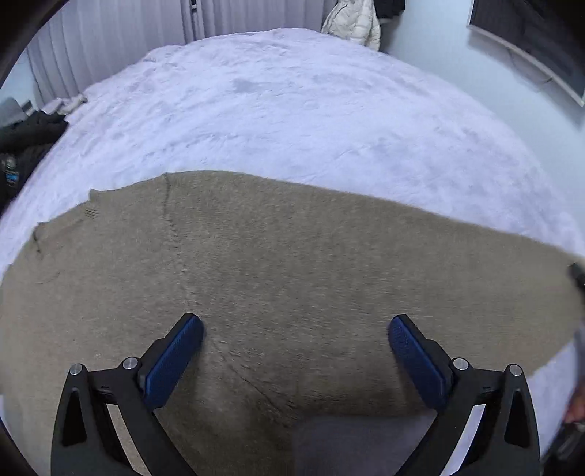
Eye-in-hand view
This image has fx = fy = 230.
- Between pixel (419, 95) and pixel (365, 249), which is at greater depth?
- Pixel (419, 95)
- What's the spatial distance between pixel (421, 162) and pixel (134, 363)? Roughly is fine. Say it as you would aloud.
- Ten inches
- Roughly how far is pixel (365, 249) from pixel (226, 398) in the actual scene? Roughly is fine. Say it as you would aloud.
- Four inches
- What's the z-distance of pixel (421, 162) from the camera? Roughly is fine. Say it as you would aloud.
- Seven inches
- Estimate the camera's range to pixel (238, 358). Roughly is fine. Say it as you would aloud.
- Four inches
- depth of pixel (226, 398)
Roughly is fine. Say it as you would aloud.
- Four inches
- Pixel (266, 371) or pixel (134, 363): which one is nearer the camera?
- Pixel (134, 363)
